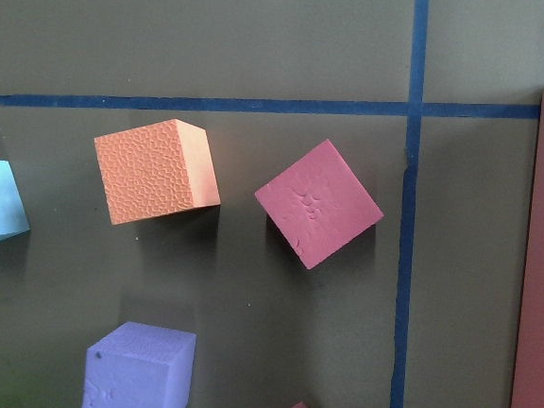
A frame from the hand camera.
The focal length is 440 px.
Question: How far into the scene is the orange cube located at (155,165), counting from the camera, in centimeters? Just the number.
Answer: 28.8

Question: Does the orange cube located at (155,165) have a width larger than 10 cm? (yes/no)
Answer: no

